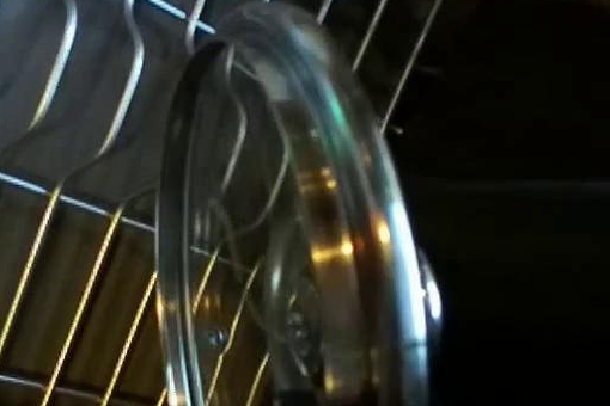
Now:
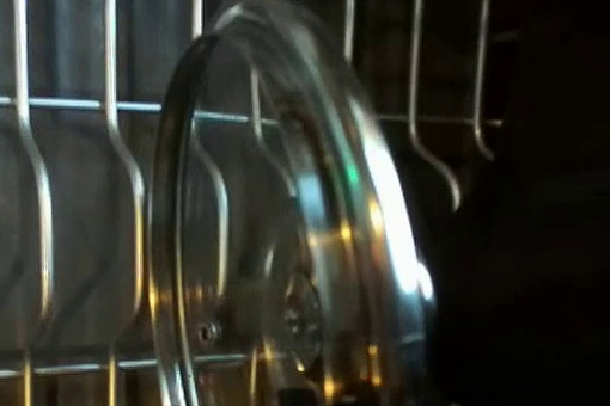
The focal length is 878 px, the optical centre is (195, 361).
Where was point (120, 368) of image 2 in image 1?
[59, 200]
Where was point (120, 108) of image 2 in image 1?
out of view
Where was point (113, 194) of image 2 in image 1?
[103, 58]
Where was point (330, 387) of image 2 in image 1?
moved
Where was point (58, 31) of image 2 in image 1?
out of view
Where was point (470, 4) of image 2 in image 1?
[411, 33]
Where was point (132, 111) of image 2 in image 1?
out of view
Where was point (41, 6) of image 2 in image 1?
out of view
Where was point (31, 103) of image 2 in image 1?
out of view
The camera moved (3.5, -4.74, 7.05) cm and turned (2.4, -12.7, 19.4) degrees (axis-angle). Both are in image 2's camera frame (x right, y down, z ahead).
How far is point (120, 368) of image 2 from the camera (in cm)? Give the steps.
Same point in image 1: (59, 200)
Lens distortion: small
Corrected for the turn = (59, 200) rotated by (-2.4, 12.7, -19.4) degrees = (213, 260)
Parallax in y = 260 - 368 = -108 px
Pixels from centre = 260 - 361 = -101 px
Depth = (focal length * move down - pixels from centre * move ahead) / parallax = (878 * (-4.74) - (-101) * 7.05) / (-108) = (-4161.72 - (-712.05)) / (-108) = -3449.67 / (-108) = 31.9 cm
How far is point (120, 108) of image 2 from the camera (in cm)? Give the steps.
Same point in image 1: out of view, so can't triangulate
Depth ≈ 30.2 cm
